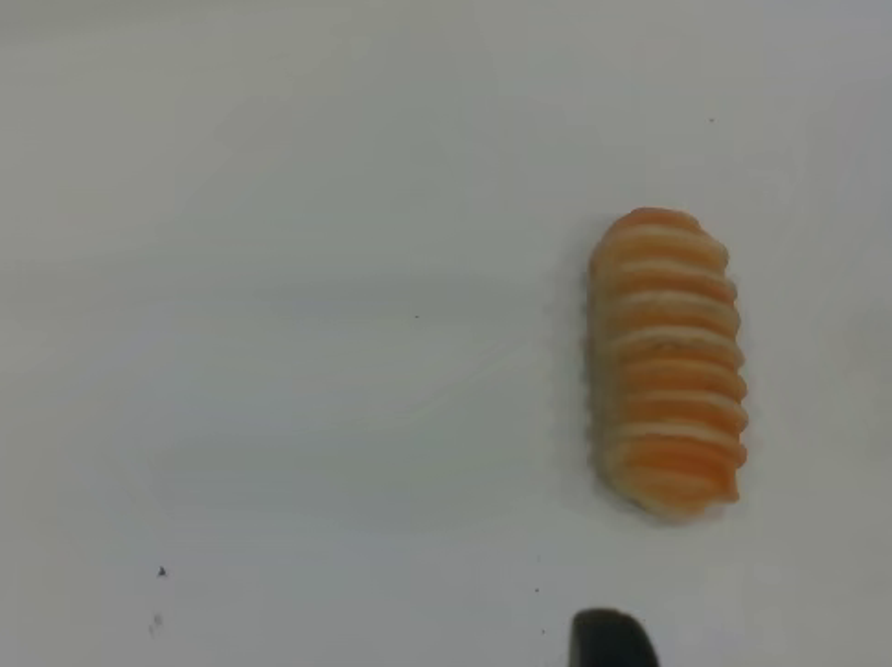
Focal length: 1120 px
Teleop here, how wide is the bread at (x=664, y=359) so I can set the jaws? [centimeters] 6.6 cm
